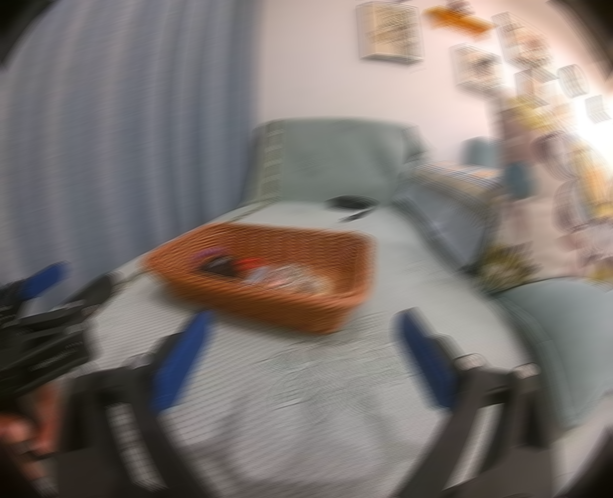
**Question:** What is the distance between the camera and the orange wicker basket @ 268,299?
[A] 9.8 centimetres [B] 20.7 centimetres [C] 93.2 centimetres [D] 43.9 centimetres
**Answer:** B

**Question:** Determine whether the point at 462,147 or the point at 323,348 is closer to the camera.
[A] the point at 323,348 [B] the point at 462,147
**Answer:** A

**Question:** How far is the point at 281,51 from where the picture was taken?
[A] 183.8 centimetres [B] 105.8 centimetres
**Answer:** B

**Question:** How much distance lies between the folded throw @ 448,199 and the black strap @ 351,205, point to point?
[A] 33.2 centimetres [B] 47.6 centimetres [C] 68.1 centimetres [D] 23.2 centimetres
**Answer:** B

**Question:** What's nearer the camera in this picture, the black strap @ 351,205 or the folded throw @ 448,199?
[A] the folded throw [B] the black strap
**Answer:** A

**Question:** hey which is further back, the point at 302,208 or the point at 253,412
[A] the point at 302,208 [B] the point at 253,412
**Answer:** A

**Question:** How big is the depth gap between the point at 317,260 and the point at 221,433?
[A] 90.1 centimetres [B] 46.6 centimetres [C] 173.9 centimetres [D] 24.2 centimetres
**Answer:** D

